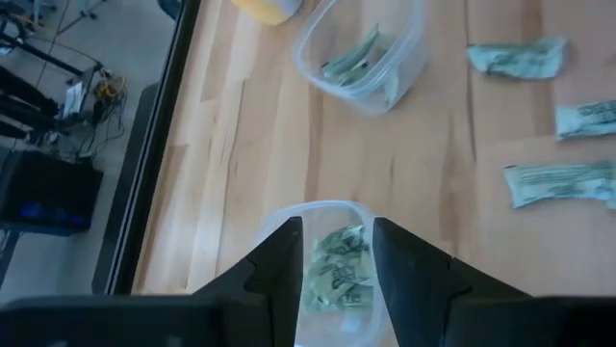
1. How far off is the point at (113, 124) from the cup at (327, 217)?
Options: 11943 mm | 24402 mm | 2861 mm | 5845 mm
2861 mm
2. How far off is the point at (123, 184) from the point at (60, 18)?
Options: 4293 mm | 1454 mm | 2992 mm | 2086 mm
2992 mm
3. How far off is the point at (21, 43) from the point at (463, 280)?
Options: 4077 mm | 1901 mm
4077 mm
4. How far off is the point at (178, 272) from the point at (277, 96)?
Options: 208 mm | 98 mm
208 mm
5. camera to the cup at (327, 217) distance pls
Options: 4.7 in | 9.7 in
9.7 in
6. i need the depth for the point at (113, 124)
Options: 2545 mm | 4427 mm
2545 mm
